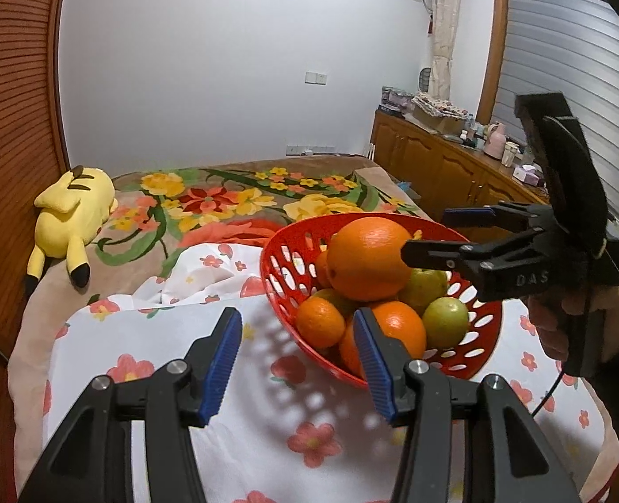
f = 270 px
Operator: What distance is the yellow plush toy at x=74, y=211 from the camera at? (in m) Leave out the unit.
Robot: 0.556
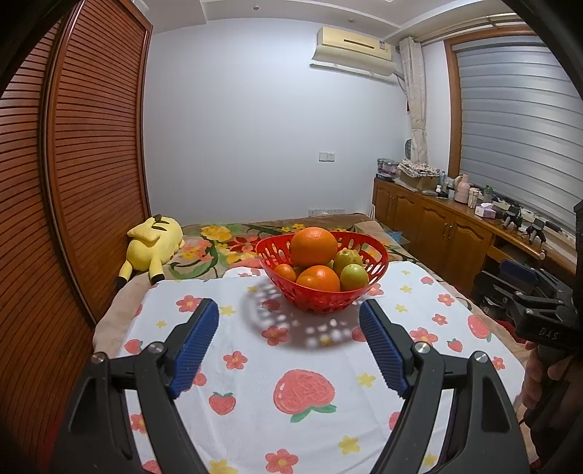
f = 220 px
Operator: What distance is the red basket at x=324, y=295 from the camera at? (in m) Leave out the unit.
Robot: 0.311
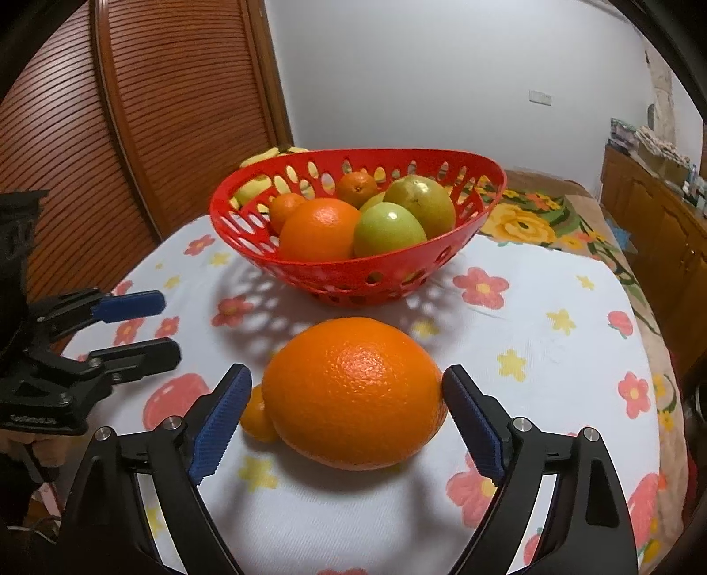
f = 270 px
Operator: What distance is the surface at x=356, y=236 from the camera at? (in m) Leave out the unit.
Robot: 0.184
